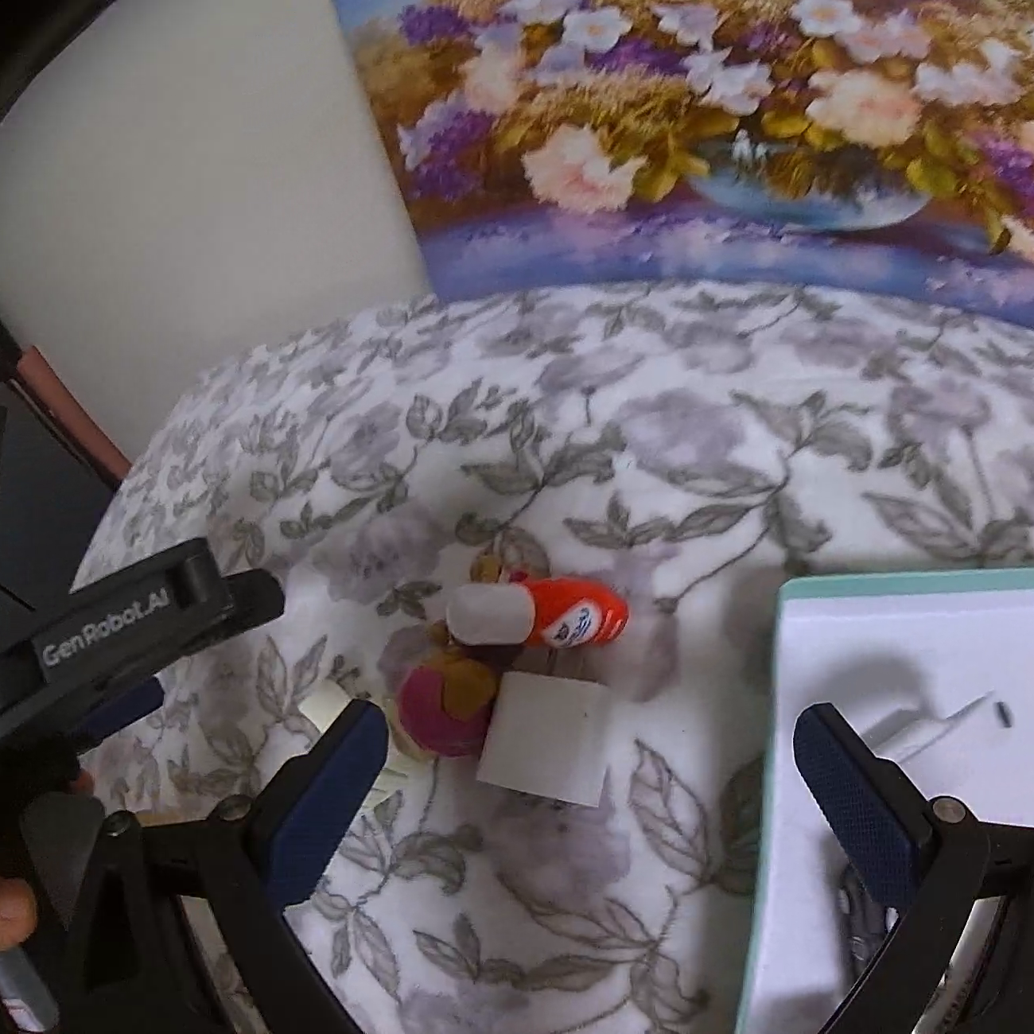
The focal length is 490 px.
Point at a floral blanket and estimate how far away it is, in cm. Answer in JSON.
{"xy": [694, 446], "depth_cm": 22.6}
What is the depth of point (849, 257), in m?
0.26
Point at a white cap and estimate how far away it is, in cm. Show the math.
Location: (482, 616)
Edge pixels: (446, 614), (535, 614)
Apparent size = 535 − 446 = 89 px
Real size ≈ 2.8 cm
Depth = focal length × real size ÷ apparent size = 490 × 2.8 ÷ 89 = 15.4 cm
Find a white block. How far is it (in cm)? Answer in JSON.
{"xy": [548, 730], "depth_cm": 15.7}
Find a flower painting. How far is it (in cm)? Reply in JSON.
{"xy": [544, 141], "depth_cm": 24.9}
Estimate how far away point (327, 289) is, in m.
0.42
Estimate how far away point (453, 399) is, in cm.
30.0
